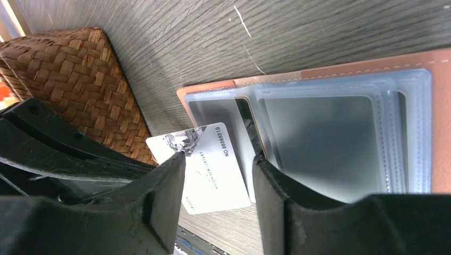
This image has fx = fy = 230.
The depth of the white credit card is 0.16 m.
